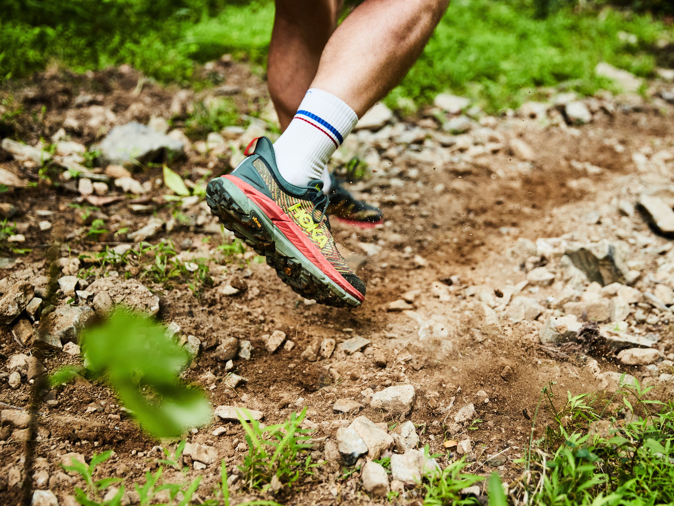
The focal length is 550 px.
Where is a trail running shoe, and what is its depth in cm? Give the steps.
Pixel: (285, 228)
Edges: (235, 169), (354, 305)
Size in pixels = sqrt((354 - 235)**2 + (305 - 169)**2) = 181 px
Real size ~ 25.4 cm
Distance from the camera = focal length * real size / size in pixels = 550 * 25.4 / 181 = 77.2 cm
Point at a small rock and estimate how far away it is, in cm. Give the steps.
Pixel: (138, 145)
Edges: (99, 144), (184, 146)
Size in pixels = sqrt((184 - 99)**2 + (146 - 144)**2) = 85 px
Real size ~ 18.2 cm
Distance from the camera = focal length * real size / size in pixels = 550 * 18.2 / 85 = 117.8 cm
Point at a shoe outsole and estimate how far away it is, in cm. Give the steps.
Pixel: (274, 247)
Edges: (208, 185), (354, 307)
Size in pixels = sqrt((354 - 208)**2 + (307 - 185)**2) = 190 px
Real size ~ 26.4 cm
Distance from the camera = focal length * real size / size in pixels = 550 * 26.4 / 190 = 76.4 cm
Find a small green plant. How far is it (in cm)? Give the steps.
Pixel: (142, 372)
Edges: (91, 328), (202, 424)
Size in pixels = sqrt((202 - 91)**2 + (424 - 328)**2) = 147 px
Real size ~ 9.2 cm
Distance from the camera = focal length * real size / size in pixels = 550 * 9.2 / 147 = 34.4 cm
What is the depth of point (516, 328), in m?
0.860
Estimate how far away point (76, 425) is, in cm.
65.2
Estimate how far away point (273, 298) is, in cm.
91.6
